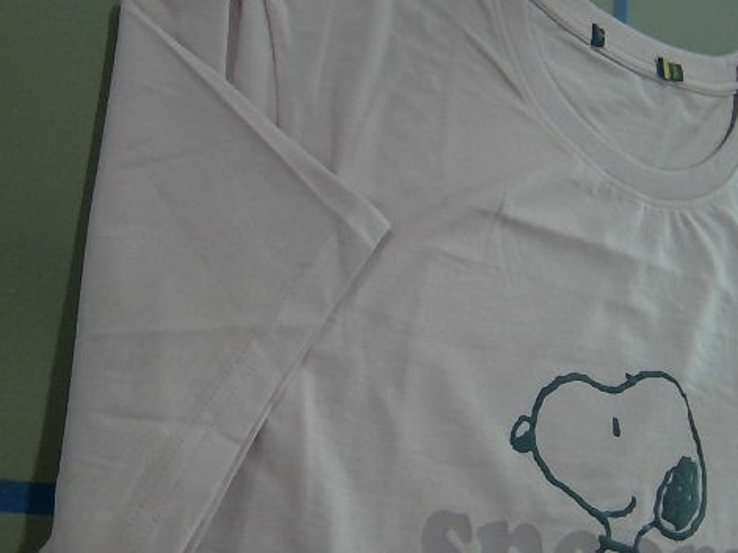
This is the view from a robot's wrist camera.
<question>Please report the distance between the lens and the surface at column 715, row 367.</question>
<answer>388 mm</answer>
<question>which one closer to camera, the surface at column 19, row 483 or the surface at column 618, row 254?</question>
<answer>the surface at column 19, row 483</answer>
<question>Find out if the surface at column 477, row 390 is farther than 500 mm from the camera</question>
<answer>nope</answer>
